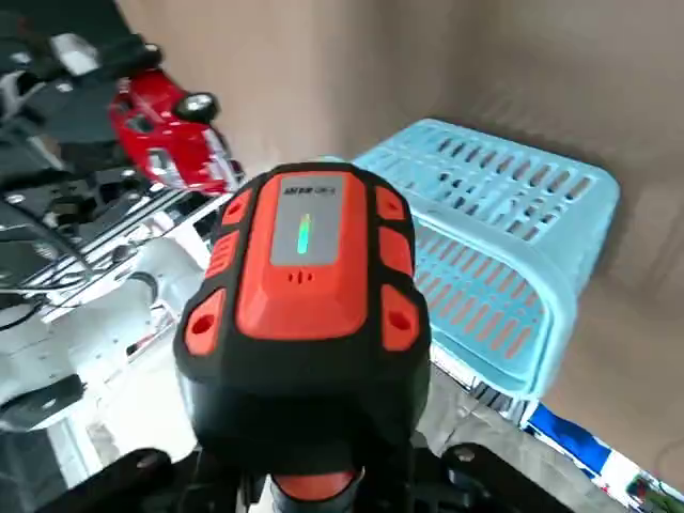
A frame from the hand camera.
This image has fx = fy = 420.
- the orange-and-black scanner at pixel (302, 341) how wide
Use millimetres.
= 65
